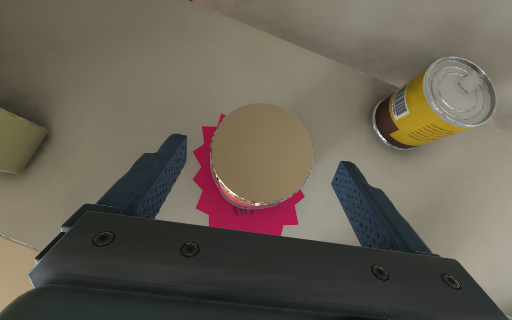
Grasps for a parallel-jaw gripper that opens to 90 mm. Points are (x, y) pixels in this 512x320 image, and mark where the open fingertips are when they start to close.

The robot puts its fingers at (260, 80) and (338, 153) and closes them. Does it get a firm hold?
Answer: No

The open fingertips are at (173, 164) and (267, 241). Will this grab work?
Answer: No

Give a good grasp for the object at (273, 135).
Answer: [[208, 133], [308, 189]]

